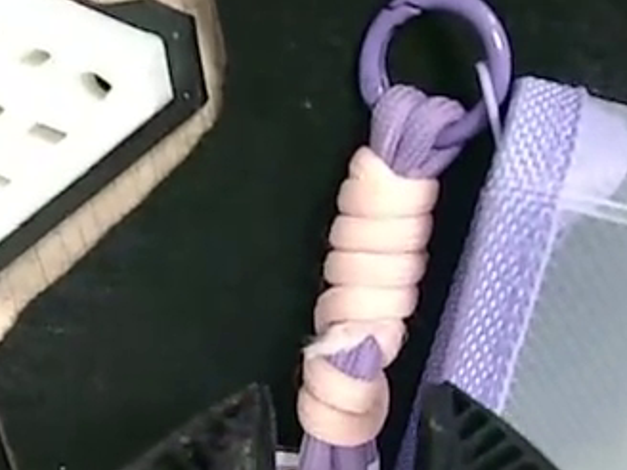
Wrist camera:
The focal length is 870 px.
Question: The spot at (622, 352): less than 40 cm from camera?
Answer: yes

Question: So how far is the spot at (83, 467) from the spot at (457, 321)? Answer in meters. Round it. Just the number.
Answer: 0.08

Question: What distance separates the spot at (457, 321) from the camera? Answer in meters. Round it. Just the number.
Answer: 0.14

